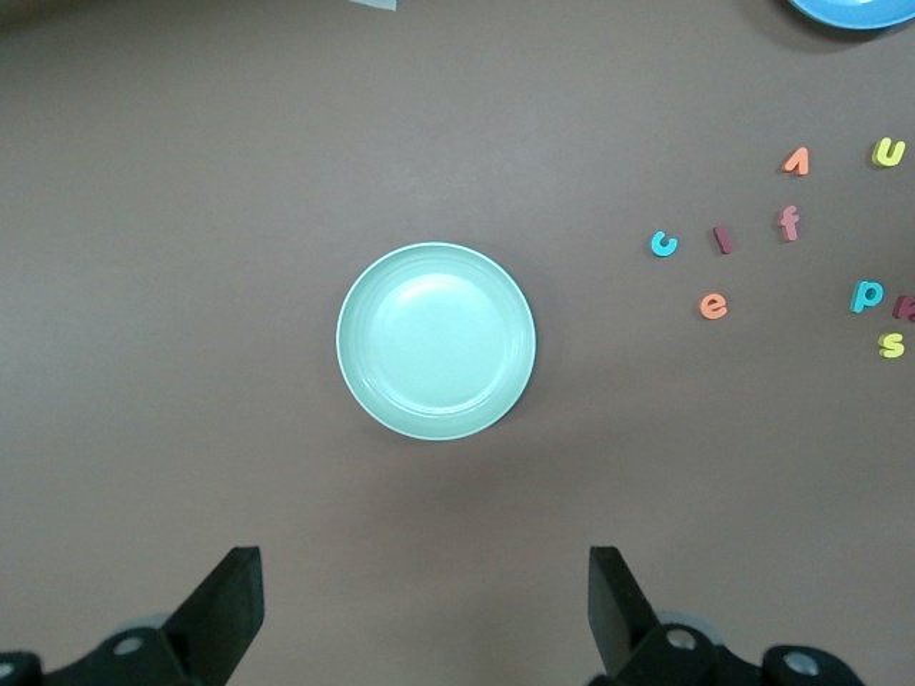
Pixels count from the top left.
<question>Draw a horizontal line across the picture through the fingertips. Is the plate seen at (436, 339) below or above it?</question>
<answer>Above.</answer>
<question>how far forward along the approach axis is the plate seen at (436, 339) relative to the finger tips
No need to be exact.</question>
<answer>About 0.41 metres.</answer>
